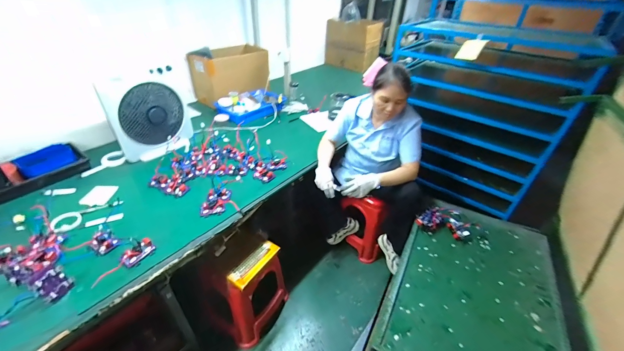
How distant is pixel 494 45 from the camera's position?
6.743 ft

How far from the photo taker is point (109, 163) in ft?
4.458

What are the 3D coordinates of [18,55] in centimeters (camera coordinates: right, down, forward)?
(-147.5, -60.3, 133.2)

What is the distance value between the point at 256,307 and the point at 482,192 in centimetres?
143.4

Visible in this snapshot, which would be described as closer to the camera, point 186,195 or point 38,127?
point 186,195

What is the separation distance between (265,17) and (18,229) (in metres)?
1.938

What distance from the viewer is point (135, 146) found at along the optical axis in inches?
53.26

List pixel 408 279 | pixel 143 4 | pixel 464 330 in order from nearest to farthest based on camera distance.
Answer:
1. pixel 464 330
2. pixel 408 279
3. pixel 143 4

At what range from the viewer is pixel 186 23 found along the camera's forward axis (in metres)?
2.042

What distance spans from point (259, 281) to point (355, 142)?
2.816 feet

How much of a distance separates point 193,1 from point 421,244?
2.264m

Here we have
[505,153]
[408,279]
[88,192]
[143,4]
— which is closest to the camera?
[408,279]

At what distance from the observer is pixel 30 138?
140.4 centimetres

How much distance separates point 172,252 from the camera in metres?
0.954

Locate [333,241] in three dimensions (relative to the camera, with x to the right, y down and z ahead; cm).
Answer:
(14.5, 44.6, 178.4)

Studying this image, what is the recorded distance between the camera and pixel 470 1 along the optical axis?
2.181 m

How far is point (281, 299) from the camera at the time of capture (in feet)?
4.862

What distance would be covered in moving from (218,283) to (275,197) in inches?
34.06

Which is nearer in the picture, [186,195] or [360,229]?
[186,195]

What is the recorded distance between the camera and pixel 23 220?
103.6cm

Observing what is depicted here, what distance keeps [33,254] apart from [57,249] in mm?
59

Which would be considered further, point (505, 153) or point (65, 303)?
point (505, 153)

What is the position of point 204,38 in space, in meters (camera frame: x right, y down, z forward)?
(-0.875, -1.115, 2.162)
